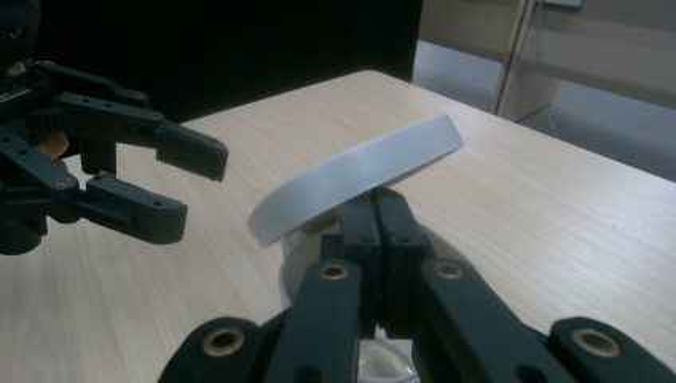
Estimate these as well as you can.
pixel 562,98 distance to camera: 83 in
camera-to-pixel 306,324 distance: 2 in
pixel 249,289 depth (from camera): 10 in
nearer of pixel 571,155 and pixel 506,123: Pixel 571,155
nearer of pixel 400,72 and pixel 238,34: Pixel 238,34
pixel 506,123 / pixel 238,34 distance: 26 in
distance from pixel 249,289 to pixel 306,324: 9 in
